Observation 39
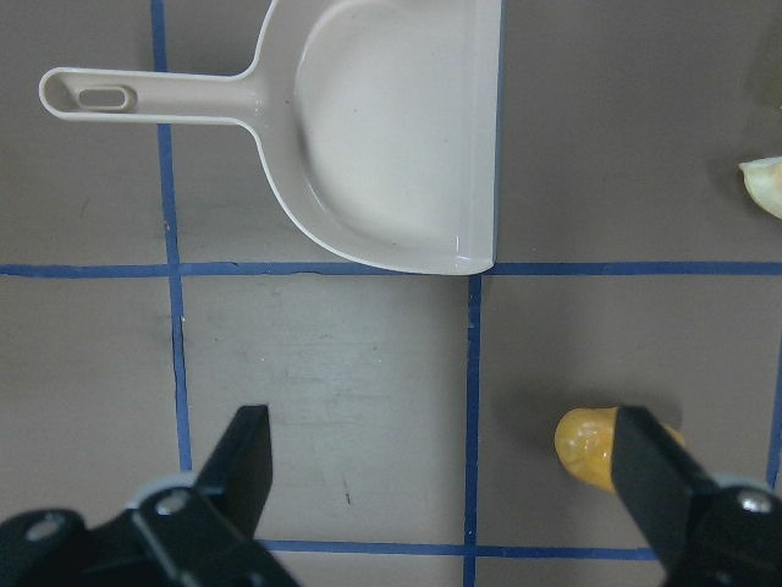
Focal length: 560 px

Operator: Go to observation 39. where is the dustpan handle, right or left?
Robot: left
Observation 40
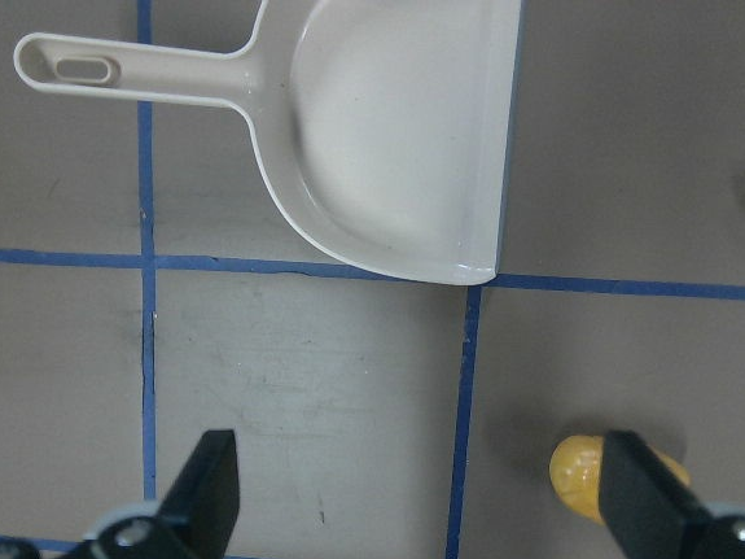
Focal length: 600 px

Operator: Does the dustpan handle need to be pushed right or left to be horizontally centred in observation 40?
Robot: right
